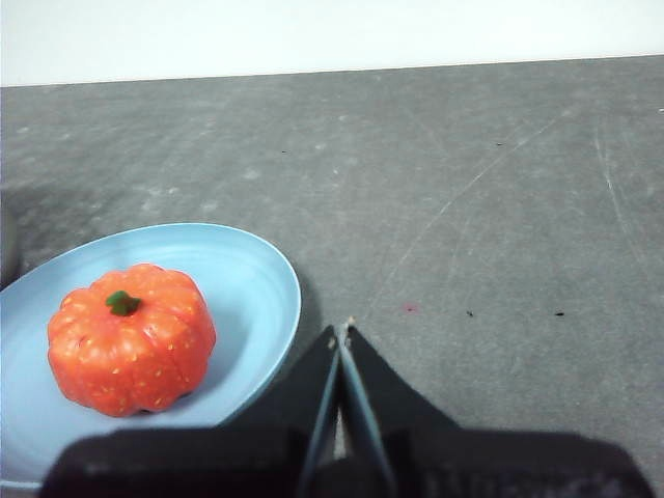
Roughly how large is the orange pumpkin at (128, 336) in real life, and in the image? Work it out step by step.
True size ~ 7.8 cm
Edges: (104, 275), (158, 410)
Size in pixels = sqrt((158 - 104)**2 + (410 - 275)**2) = 145 px
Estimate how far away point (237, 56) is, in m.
0.736
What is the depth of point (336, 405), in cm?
11.2
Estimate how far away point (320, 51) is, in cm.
72.0
